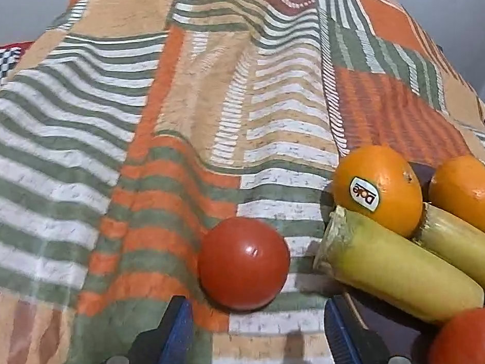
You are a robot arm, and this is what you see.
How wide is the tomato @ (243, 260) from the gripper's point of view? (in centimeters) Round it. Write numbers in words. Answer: Four centimetres
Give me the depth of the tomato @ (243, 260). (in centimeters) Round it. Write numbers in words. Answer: Fifteen centimetres
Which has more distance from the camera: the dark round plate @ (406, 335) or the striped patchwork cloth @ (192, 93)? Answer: The striped patchwork cloth
